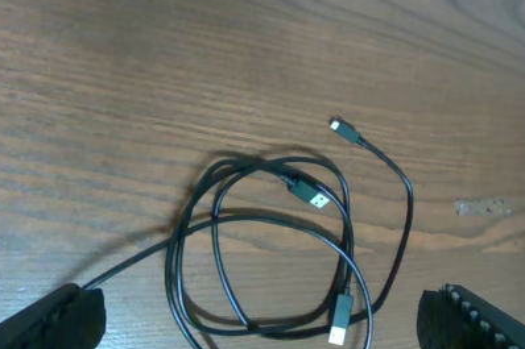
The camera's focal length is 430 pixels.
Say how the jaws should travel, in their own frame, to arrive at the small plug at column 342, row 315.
64 millimetres to the right, 198 millimetres down, 188 millimetres forward

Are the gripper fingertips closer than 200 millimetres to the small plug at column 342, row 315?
No

